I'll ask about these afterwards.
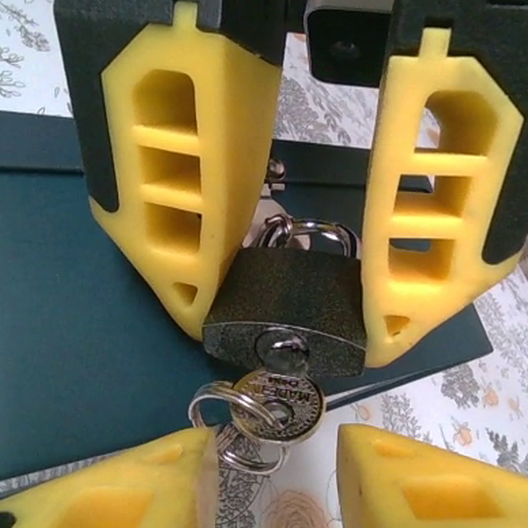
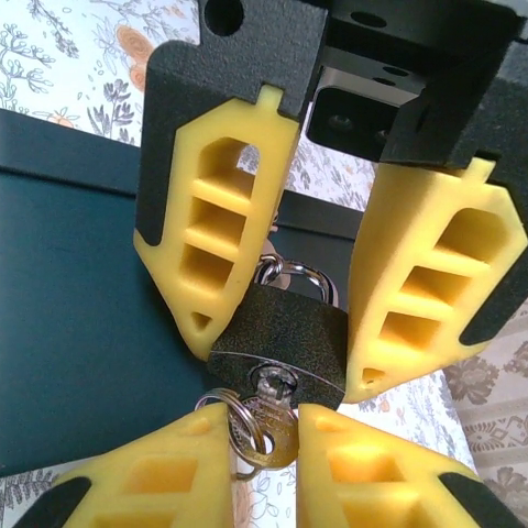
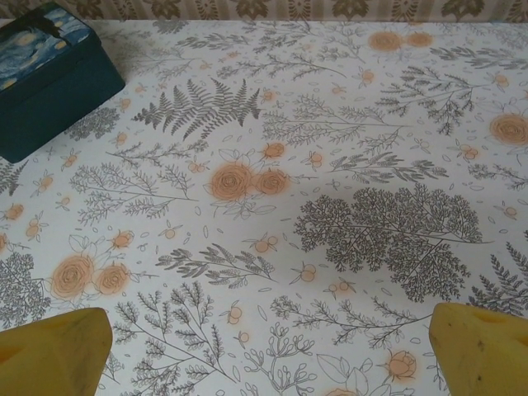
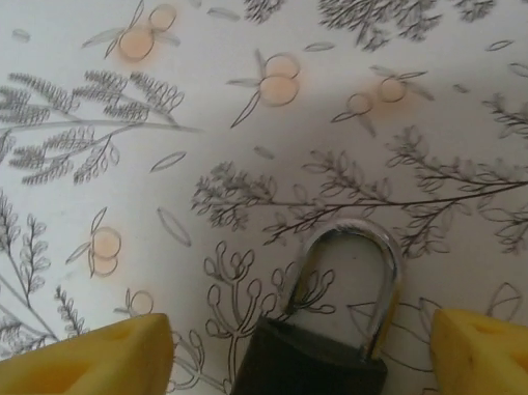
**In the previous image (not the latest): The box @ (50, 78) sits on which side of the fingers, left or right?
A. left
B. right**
A.

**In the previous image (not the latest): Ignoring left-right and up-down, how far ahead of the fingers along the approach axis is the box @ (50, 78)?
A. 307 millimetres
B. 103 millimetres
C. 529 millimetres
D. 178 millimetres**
A.

